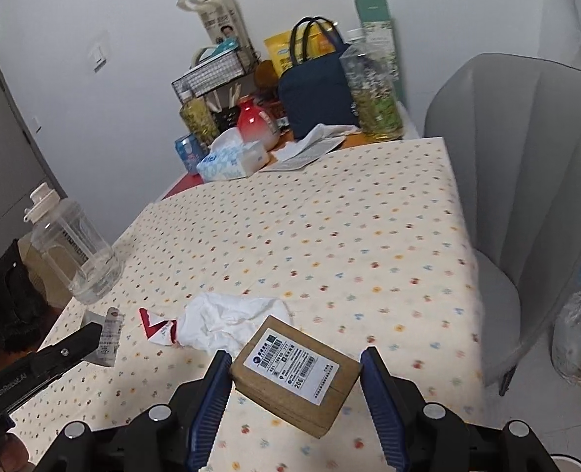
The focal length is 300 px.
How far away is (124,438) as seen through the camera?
54mm

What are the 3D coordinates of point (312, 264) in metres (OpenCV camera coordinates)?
(0.025, 0.031, 0.334)

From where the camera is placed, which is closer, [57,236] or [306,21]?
[57,236]

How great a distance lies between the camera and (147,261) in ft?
1.626

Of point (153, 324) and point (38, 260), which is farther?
point (38, 260)

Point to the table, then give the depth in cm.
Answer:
(344, 244), 34.4 cm

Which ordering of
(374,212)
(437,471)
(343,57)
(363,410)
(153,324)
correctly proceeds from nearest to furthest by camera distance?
(437,471), (363,410), (153,324), (374,212), (343,57)

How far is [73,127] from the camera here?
4.009 feet

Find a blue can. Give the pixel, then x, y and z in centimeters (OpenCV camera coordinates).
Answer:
(186,150), at (-27.8, -23.7, 76.8)

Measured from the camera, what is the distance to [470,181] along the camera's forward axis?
60.1 centimetres

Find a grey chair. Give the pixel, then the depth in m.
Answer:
[537,175], 0.419 m

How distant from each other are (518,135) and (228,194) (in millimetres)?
598

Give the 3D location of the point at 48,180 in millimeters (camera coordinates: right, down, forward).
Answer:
(-1501, -407, 1435)

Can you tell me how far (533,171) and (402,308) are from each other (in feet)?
1.467

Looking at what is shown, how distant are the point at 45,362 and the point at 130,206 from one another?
1.515 meters

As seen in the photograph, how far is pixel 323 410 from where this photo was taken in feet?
0.306

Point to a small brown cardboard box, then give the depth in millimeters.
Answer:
[297,382], 100 millimeters

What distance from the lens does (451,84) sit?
56.4cm

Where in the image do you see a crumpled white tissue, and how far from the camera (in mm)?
(230,316), 290 mm

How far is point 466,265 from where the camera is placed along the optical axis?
0.265 metres

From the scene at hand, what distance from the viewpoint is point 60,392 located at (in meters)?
0.299

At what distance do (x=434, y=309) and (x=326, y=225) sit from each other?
0.187m
